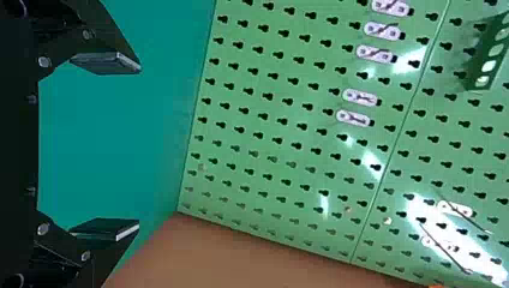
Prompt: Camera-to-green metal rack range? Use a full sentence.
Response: The distance between the camera and the green metal rack comes out to 62.0 cm.

